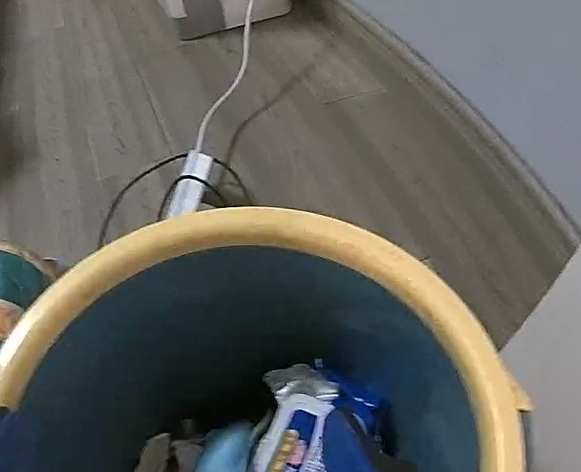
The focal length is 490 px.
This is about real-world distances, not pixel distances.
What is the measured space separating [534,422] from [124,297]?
0.361 meters

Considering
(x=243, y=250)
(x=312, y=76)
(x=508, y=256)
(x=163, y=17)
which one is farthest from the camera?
(x=163, y=17)

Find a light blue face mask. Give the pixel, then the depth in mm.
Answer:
(226, 464), 304 mm

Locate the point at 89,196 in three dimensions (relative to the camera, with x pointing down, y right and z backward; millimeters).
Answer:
(-60, -281, -643)

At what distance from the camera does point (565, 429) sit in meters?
0.326

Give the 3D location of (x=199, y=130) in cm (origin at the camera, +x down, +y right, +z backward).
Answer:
(-16.0, -13.1, -70.9)

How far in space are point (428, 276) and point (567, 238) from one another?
0.363 m

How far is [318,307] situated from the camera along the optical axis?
286 millimetres

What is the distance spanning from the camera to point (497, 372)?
20.4 cm

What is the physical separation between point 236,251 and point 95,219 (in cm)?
42.2

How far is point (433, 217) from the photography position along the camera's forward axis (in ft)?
1.968

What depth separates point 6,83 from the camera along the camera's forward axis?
2.848 feet

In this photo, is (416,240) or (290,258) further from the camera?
(416,240)

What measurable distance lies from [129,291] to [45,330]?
51 mm

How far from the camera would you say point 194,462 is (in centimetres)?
33.2

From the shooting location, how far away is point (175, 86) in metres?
0.788

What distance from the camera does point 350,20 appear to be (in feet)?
2.630

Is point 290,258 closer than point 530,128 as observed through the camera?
Yes
